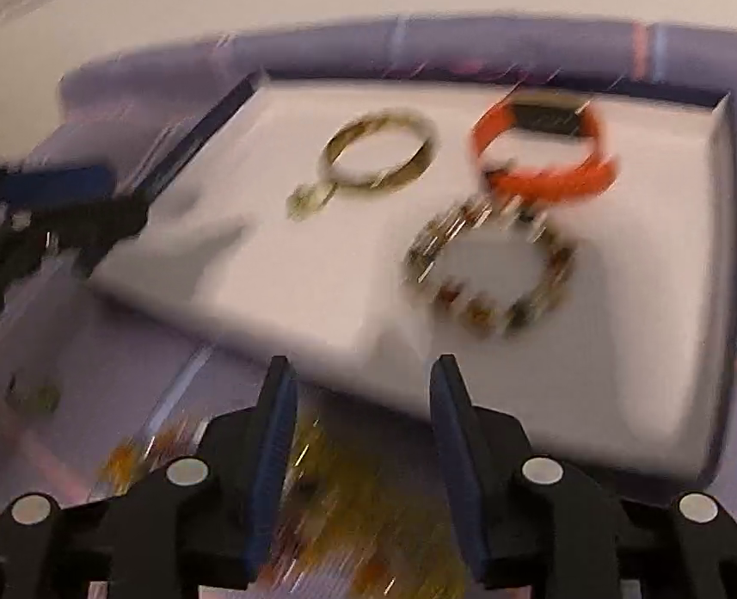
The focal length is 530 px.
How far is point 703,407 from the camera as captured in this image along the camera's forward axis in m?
0.147

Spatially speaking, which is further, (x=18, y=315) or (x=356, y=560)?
(x=18, y=315)

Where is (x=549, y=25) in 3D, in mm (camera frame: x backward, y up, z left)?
(-281, 166, -114)

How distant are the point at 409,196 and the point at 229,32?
0.939 ft

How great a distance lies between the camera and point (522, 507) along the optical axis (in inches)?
2.91

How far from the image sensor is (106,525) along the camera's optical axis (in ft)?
0.224

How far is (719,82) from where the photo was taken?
23.7 cm

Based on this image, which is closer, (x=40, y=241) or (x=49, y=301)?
(x=40, y=241)

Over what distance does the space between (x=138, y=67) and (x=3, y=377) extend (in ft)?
1.178

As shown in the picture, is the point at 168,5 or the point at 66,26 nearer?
the point at 168,5

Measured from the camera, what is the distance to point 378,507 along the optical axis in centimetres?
16.4

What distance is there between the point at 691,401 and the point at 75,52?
27.87 inches

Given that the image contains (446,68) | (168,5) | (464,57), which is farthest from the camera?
(168,5)

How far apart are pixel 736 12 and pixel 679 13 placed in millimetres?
38

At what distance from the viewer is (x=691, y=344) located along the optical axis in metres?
0.167

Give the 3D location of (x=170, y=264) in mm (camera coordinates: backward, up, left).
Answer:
(-277, 18, 109)

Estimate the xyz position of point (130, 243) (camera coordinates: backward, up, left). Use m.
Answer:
(-0.289, 0.030, 0.141)

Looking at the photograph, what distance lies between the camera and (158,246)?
0.291 metres

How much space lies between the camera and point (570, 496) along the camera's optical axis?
0.231 ft

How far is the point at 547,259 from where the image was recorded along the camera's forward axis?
0.207 m

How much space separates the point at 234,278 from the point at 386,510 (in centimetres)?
14.1

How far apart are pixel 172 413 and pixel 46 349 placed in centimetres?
11.0

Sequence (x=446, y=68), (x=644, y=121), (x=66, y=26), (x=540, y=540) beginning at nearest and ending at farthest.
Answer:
(x=540, y=540)
(x=644, y=121)
(x=446, y=68)
(x=66, y=26)
